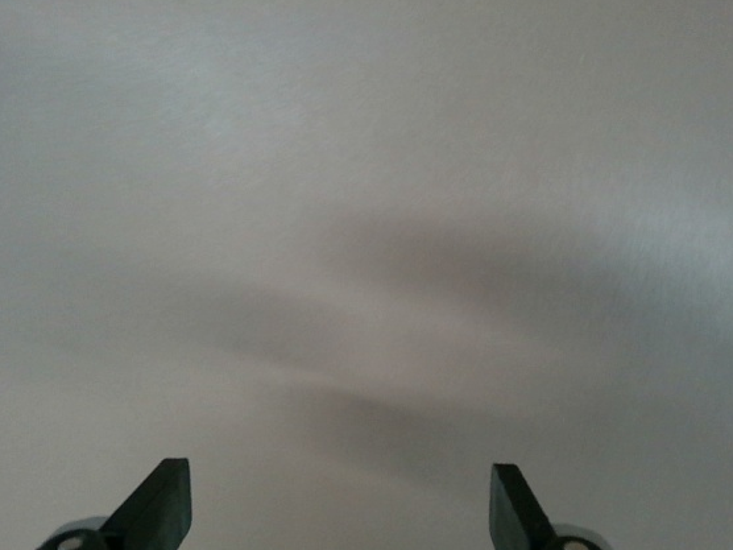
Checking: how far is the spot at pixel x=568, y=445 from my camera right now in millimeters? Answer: ~233 millimeters
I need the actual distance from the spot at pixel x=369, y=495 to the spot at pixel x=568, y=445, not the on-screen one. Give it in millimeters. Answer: ~97 millimeters
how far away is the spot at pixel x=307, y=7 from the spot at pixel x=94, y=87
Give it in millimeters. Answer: ~95 millimeters
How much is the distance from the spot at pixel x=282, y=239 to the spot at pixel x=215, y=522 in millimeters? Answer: ~145 millimeters
